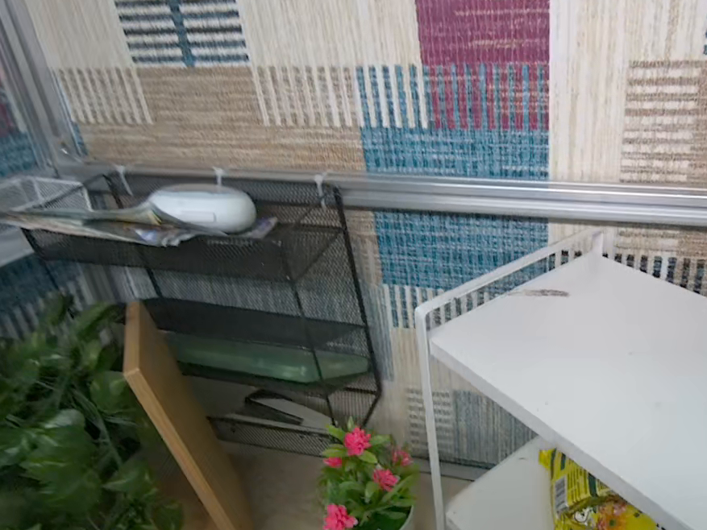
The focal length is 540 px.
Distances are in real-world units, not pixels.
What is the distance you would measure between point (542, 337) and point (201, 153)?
1.722 ft

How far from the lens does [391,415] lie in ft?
2.67

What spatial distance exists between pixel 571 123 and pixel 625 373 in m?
0.29

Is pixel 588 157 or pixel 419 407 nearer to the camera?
pixel 588 157

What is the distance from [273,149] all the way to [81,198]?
252 mm

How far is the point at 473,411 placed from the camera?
74.3 centimetres

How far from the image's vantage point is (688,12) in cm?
43.7

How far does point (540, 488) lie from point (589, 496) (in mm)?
86

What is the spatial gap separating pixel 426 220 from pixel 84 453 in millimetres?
398

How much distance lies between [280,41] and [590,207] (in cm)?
37.5

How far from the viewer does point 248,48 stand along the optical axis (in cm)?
66.0

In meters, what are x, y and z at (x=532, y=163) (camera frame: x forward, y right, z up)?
(0.564, 0.195, 0.102)

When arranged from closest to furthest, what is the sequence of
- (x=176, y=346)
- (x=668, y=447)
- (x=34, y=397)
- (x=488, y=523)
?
(x=668, y=447)
(x=488, y=523)
(x=34, y=397)
(x=176, y=346)

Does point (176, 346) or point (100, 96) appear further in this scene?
point (100, 96)

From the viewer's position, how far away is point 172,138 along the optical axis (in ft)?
2.52

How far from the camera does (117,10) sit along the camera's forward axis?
0.72m

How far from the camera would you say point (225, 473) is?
70.9 centimetres

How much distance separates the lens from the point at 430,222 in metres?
0.66

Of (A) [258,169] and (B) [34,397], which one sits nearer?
(B) [34,397]

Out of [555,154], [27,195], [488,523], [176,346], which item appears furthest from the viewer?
[27,195]

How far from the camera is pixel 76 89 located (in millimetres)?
799

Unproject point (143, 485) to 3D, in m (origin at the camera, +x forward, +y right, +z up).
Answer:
(0.584, -0.192, -0.201)

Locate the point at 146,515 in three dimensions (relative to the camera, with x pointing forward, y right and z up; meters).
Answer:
(0.563, -0.184, -0.221)
